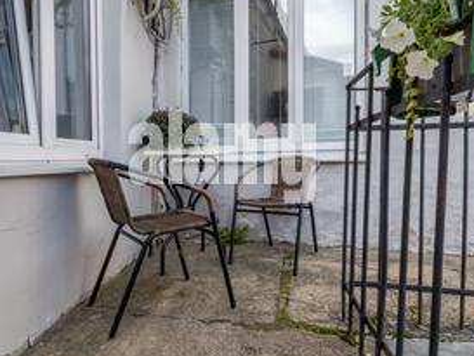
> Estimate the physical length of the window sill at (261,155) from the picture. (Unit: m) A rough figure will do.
Around 1.71 m.
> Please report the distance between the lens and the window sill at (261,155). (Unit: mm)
Around 3271 mm.
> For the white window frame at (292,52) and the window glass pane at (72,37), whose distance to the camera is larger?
The white window frame.
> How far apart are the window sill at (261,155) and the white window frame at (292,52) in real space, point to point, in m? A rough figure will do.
Around 0.82 m.
